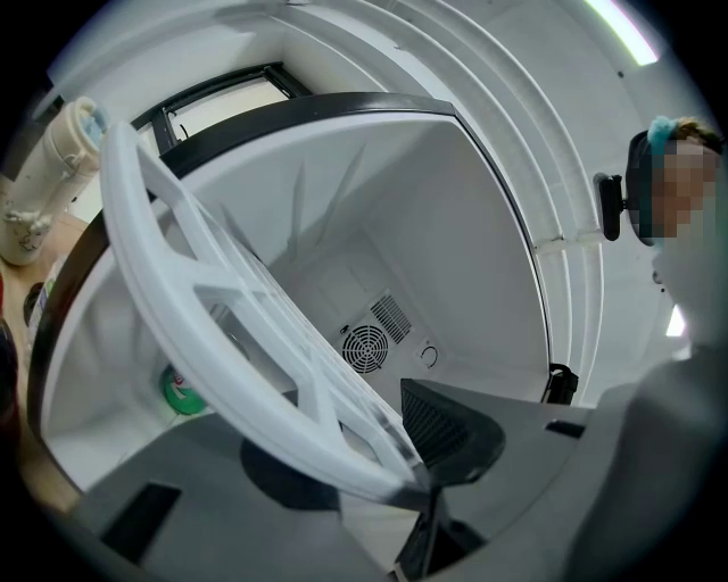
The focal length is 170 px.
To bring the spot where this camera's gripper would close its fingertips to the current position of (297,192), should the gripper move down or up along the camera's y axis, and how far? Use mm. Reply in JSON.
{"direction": "up", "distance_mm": 111}

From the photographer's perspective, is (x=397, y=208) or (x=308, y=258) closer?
(x=397, y=208)

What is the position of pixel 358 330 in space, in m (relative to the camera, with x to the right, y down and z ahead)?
(-0.012, 0.058, 0.268)

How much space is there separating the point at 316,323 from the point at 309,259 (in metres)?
0.096

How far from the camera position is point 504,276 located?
6.30 inches

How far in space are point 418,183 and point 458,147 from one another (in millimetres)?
56

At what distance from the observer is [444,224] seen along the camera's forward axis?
17.6 centimetres

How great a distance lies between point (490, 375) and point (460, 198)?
0.296 m

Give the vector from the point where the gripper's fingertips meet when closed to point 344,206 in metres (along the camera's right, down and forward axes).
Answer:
(-0.029, -0.137, 0.042)

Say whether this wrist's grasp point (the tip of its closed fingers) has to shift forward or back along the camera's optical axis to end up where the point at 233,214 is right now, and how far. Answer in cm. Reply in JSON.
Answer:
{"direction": "back", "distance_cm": 4.7}

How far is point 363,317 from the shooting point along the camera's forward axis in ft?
0.914

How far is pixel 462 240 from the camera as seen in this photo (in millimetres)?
173

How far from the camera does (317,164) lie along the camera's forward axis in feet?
0.241

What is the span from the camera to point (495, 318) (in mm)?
201

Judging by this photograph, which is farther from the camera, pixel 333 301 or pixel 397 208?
pixel 333 301

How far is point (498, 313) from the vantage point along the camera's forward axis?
0.192 metres

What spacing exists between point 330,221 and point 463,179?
135mm

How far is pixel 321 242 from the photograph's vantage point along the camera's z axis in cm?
21.9

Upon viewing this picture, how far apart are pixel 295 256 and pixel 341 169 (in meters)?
0.125

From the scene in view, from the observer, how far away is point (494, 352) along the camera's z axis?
0.236 meters

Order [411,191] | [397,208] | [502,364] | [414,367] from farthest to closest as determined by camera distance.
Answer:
[414,367] → [502,364] → [397,208] → [411,191]

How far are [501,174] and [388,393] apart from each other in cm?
35.5

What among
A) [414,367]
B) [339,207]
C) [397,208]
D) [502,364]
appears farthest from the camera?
[414,367]

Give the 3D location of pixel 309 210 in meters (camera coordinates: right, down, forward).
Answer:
(-0.042, -0.061, 0.116)

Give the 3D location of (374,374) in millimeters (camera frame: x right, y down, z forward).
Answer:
(14, 140, 279)

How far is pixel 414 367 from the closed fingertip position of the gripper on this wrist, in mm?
242

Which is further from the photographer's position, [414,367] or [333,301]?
[414,367]
